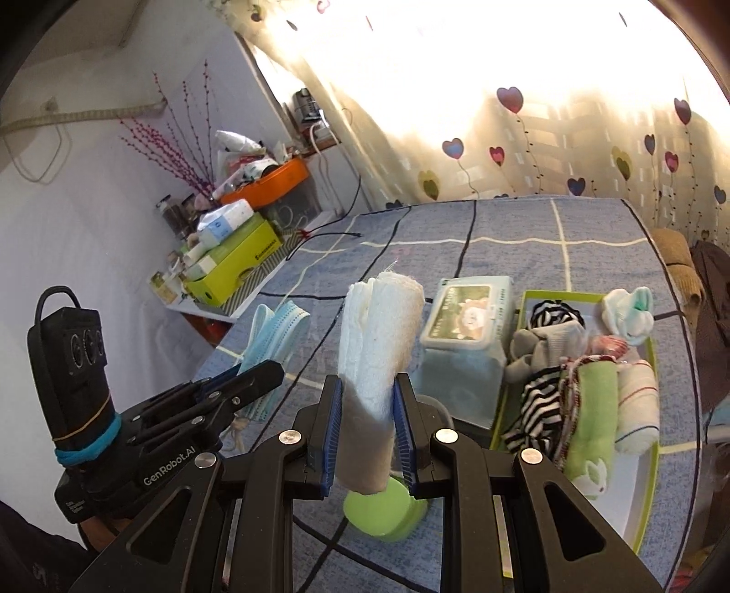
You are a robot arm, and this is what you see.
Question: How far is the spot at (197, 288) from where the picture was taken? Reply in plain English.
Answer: 66.7 cm.

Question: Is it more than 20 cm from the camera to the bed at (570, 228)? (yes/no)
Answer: yes

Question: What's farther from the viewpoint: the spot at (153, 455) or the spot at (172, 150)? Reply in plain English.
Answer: The spot at (172, 150) is farther.

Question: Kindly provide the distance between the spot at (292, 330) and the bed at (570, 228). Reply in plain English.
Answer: ~46.0 cm

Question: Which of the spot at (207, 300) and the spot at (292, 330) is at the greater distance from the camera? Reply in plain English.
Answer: The spot at (207, 300) is the farther one.

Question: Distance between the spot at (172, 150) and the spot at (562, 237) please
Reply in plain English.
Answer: I'd say 129.0 cm.

